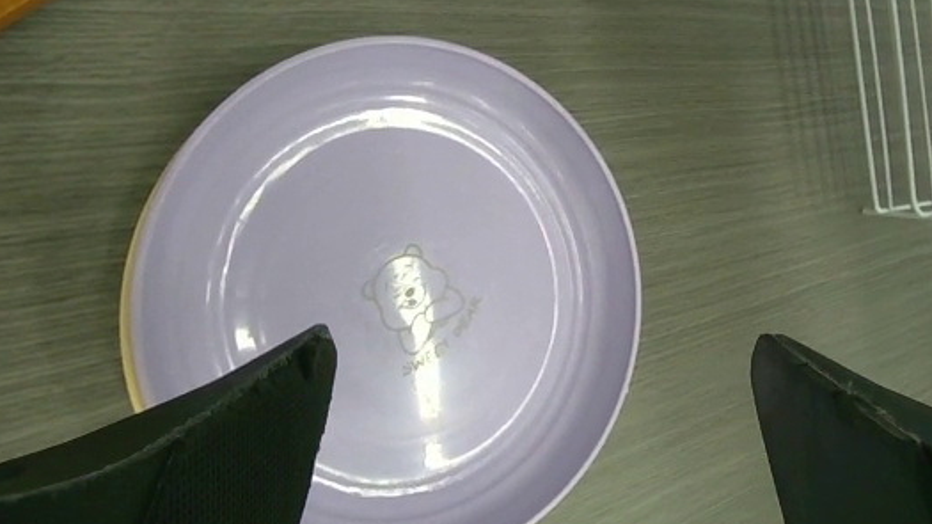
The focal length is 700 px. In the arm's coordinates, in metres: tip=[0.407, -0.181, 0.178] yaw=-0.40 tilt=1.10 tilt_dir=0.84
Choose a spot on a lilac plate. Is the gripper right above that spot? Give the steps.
Lilac plate: at (387, 295)
Where the gripper would land: (357, 343)
Offset right in the picture ≈ 0.011 m
Offset up in the picture ≈ 0.018 m
Picture right, in the arm's axes = (cos(yaw), sin(yaw)) = (cos(-0.40), sin(-0.40)) = (0.921, -0.389)
Picture up, in the arm's axes = (-sin(yaw), cos(yaw)) = (0.389, 0.921)
Move = offset right × picture right + offset up × picture up = 0.011 × (0.921, -0.389) + 0.018 × (0.389, 0.921) = (0.017, 0.012) m
Target = tip + move = (0.407, -0.181) + (0.017, 0.012) = (0.424, -0.169) m
Length of the move = √(0.017² + 0.012²) = 0.021 m
Lined up (within 0.02 m)? 0.021 ≥ 0.02, so no
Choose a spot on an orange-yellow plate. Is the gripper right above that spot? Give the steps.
Orange-yellow plate: at (126, 341)
Where the gripper would land: (357, 343)
Offset right in the picture ≈ -0.075 m
Offset up in the picture ≈ 0.000 m
Picture right, in the arm's axes = (cos(yaw), sin(yaw)) = (cos(-0.40), sin(-0.40)) = (0.921, -0.389)
Picture up, in the arm's axes = (-sin(yaw), cos(yaw)) = (0.389, 0.921)
Move = offset right × picture right + offset up × picture up = -0.075 × (0.921, -0.389) + 0.000 × (0.389, 0.921) = (-0.069, 0.029) m
Target = tip + move = (0.407, -0.181) + (-0.069, 0.029) = (0.338, -0.152) m
Length of the move = √((-0.069)² + 0.029²) = 0.075 m
Lined up (within 0.02 m)? 0.075 ≥ 0.02, so no
